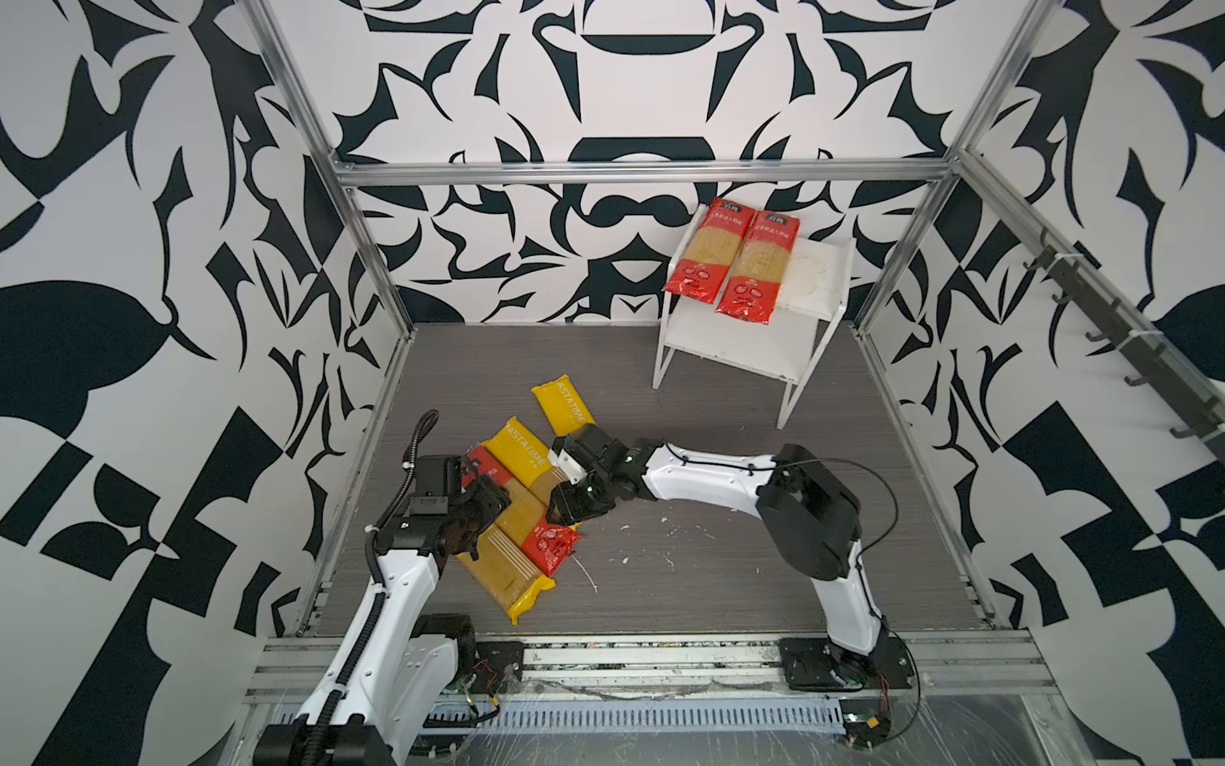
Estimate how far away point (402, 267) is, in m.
1.156
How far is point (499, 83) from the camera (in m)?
0.847
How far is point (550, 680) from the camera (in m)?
0.745
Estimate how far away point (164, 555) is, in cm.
60.0
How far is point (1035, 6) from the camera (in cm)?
75.2
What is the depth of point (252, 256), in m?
0.762
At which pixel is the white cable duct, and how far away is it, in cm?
(621, 716), 71.9 cm
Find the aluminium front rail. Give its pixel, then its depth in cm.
(982, 663), 76.9 cm
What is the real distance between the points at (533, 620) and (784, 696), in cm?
40.4
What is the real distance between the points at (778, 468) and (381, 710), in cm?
46.1
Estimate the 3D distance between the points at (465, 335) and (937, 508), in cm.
115.8
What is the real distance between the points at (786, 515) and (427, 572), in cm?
40.1
